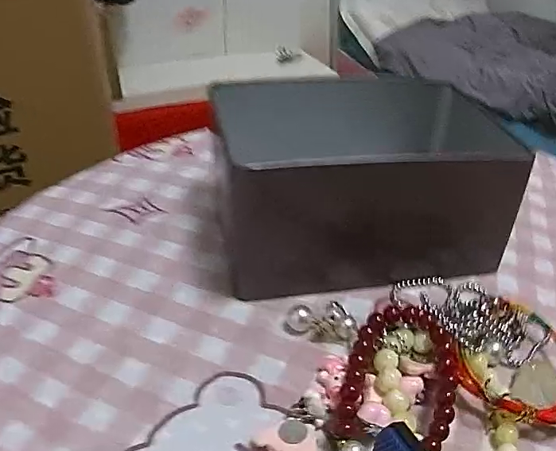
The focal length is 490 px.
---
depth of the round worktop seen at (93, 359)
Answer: 18.4 cm
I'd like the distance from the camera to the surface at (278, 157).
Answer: 28.5 cm
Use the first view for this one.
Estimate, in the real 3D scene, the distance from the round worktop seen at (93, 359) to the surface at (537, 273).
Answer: 22.9 cm
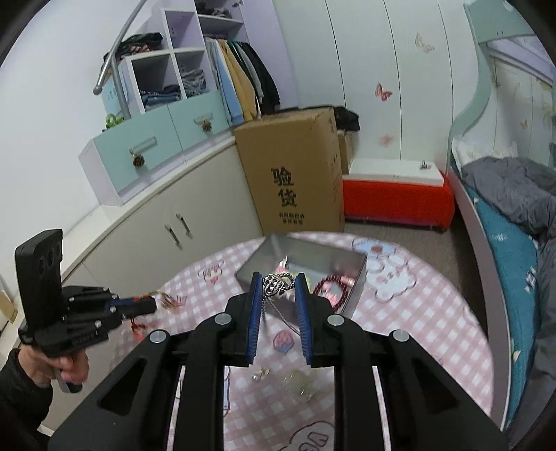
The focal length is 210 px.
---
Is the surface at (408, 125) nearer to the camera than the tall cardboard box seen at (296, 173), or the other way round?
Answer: the tall cardboard box seen at (296, 173)
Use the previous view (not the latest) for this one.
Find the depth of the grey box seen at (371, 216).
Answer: 20.6 cm
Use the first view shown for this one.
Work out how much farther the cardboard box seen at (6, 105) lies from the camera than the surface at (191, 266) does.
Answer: 56.5 cm
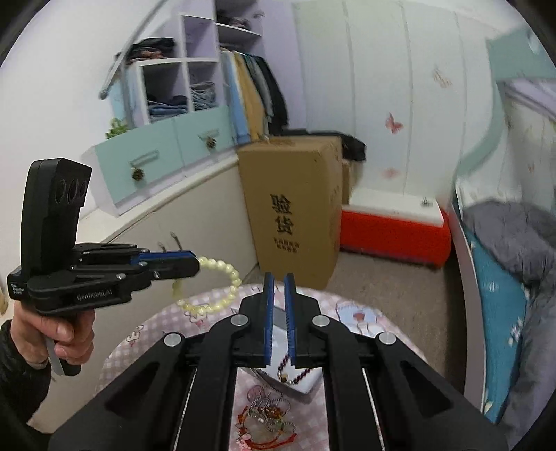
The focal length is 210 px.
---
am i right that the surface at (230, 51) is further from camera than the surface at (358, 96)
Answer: nope
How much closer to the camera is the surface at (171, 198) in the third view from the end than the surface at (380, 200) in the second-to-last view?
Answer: 94.1 cm
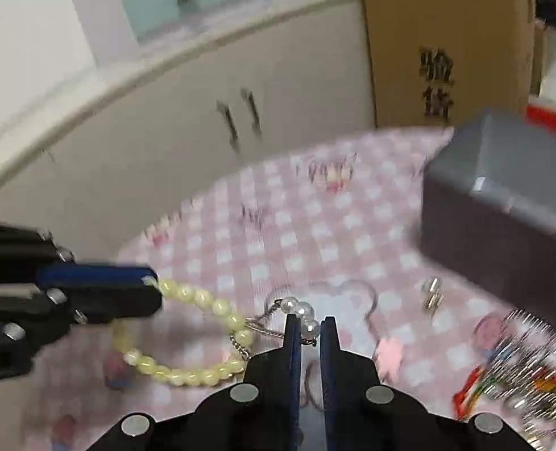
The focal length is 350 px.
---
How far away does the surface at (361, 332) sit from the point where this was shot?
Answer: 18.6 cm
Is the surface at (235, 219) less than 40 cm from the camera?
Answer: yep
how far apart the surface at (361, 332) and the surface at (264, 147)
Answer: 70.5 cm
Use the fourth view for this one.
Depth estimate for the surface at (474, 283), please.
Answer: 18.5 cm
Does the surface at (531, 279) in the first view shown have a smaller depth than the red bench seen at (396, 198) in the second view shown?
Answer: yep
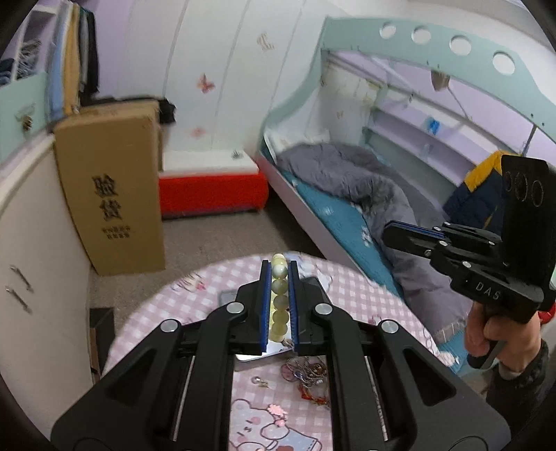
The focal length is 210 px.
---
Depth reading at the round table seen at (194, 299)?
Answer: 28.7 cm
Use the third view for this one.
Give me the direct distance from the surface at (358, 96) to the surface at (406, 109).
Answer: 32.6 cm
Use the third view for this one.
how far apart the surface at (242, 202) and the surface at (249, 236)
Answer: 22.4 cm
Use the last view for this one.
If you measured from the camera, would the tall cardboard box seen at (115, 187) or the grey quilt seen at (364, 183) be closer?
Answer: the tall cardboard box
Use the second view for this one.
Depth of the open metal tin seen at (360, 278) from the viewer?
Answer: 22.6 cm
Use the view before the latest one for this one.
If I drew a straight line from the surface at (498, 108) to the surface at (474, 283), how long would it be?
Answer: 80.8 cm
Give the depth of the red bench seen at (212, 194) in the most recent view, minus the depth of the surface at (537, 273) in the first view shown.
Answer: 107.3 cm
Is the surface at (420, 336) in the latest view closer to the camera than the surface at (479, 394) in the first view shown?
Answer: nope
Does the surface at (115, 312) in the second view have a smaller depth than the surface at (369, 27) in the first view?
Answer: yep
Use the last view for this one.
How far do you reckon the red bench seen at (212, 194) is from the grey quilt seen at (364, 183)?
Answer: 93.4 cm
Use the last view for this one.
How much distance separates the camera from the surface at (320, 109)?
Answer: 166.1 cm
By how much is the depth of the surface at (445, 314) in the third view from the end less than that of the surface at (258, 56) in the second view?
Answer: 24.3 cm
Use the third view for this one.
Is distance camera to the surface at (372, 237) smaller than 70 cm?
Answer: nope
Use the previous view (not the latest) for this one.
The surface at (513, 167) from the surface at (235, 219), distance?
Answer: 21.9 cm
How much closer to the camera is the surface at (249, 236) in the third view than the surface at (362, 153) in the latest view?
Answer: 35.0 cm
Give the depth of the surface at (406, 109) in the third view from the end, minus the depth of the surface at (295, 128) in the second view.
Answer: 20.8 cm
